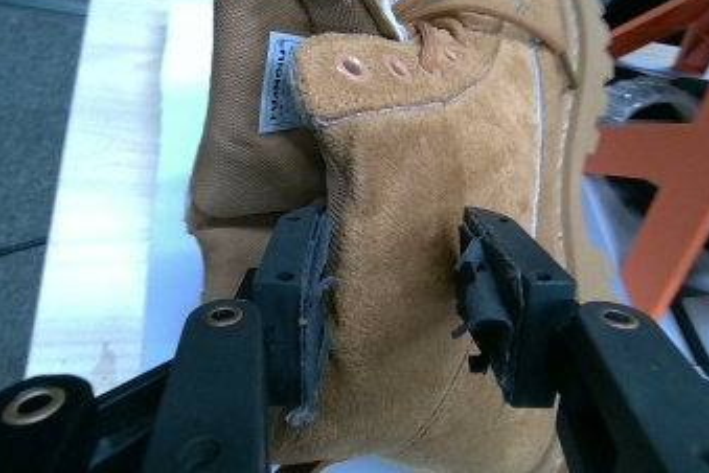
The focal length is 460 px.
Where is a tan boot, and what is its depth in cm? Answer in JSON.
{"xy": [452, 114], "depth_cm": 12.9}
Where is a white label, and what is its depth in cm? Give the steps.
Position in the image: (279, 111)
Edge pixels: (279, 131), (282, 35)
Apparent size = sqrt((282 - 279)^2 + (131 - 35)^2) = 96 px
Physical size ≈ 2.4 cm
Depth = focal length * physical size / apparent size = 460 * 2.4 / 96 = 11.5 cm
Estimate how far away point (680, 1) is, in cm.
34.2
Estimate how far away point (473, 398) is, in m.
0.124
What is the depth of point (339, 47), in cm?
10.2
